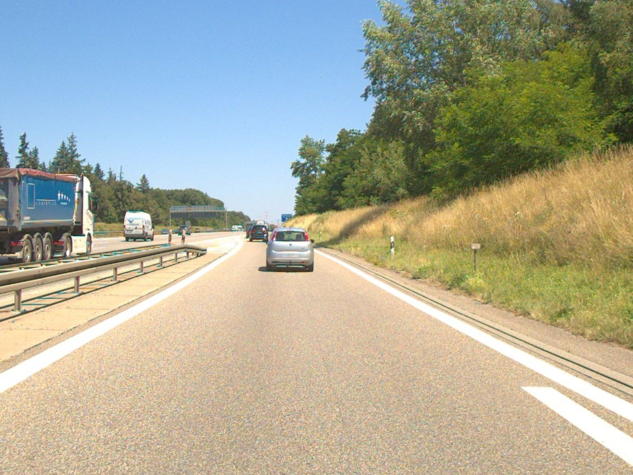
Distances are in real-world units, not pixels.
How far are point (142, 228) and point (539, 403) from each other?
7222cm

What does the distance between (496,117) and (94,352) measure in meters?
31.1

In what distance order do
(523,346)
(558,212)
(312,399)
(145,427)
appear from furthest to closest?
1. (558,212)
2. (523,346)
3. (312,399)
4. (145,427)

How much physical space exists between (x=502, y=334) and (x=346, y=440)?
21.1ft

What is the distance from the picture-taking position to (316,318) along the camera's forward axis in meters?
13.6

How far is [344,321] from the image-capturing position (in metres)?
13.3

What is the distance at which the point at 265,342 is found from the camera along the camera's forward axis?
10726 mm

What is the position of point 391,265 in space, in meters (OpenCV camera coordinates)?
(2.77, 0.99, 30.53)

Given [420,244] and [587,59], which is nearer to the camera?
[420,244]

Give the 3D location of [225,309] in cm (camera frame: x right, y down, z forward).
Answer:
(-166, 125, 1482)

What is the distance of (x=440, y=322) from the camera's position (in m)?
13.3

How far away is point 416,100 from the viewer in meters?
61.2

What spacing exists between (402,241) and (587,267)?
936 inches

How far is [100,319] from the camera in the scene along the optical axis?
12.9m

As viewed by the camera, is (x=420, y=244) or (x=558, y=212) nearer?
(x=558, y=212)

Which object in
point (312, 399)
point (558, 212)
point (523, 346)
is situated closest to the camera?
point (312, 399)

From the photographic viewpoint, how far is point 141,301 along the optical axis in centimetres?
1601

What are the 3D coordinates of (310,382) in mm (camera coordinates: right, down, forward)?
(-59, 1360, 8067)

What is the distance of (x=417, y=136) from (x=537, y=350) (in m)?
52.9

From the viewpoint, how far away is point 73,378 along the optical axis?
8018 mm

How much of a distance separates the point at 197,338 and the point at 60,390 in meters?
3.67

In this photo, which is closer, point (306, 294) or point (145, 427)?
point (145, 427)

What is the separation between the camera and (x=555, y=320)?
13.0 metres
